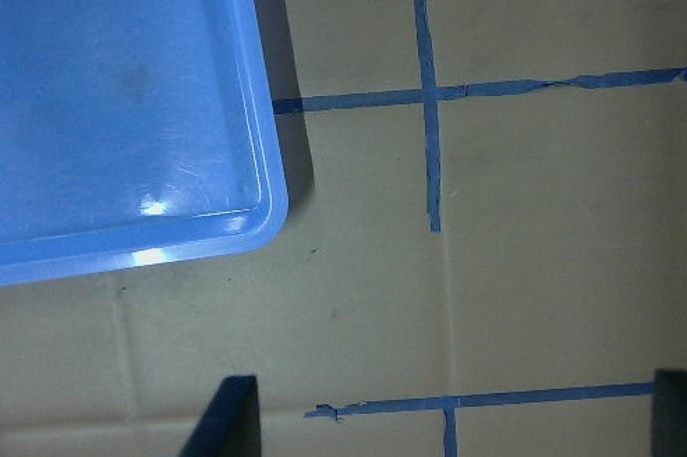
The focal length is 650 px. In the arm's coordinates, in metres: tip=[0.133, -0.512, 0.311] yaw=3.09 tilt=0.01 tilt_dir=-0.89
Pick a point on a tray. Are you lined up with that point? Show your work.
Tray: at (96, 70)
Spot straight below the gripper: (424, 187)
Error right in the image ≈ -0.232 m
Error up in the image ≈ 0.091 m
Image right, in the arm's axes = (cos(yaw), sin(yaw)) = (cos(3.09), sin(3.09)) = (-0.999, 0.052)
Image up, in the arm's axes = (-sin(yaw), cos(yaw)) = (-0.052, -0.999)
Move = error right × image right + error up × image up = -0.232 × (-0.999, 0.052) + 0.091 × (-0.052, -0.999) = (0.227, -0.103) m
Goal = tip + move = (0.133, -0.512) + (0.227, -0.103) = (0.360, -0.615) m
Length of the move = √(0.227² + (-0.103)²) = 0.249 m
Lined up (within 0.02 m)? 0.249 ≥ 0.02, so no
